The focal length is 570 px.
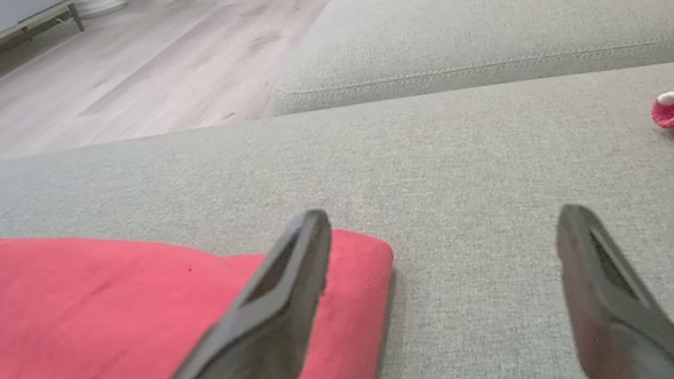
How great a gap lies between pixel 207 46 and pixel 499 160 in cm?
210.8

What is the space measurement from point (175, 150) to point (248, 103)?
118.3cm

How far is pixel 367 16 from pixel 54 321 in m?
0.590

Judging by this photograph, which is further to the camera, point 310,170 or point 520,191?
point 310,170

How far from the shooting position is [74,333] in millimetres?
248

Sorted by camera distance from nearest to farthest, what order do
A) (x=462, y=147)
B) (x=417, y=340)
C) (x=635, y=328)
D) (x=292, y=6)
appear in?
(x=635, y=328), (x=417, y=340), (x=462, y=147), (x=292, y=6)

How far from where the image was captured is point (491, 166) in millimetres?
326

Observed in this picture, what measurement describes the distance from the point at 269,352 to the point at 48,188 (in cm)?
44.7

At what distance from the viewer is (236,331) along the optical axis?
3.25 inches

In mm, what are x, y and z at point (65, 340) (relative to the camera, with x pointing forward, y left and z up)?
(248, 108, -61)

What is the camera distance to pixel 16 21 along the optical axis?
8.827 ft

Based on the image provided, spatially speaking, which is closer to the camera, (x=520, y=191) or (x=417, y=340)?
(x=417, y=340)

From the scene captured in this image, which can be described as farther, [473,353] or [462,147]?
[462,147]

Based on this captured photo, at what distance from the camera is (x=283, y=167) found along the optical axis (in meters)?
0.393

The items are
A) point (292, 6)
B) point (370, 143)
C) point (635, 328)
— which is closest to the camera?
point (635, 328)

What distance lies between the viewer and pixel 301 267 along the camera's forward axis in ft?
0.307

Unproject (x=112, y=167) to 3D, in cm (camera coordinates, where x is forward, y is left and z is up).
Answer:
(48.1, 17.5, 1.8)

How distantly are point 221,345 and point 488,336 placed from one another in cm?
17.0

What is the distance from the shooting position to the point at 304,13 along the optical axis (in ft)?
7.754

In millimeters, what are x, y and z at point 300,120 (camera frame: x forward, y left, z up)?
(481, 29, 58)

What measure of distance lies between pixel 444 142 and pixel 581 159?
92mm

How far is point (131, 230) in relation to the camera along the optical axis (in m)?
0.371

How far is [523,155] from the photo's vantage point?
329 mm
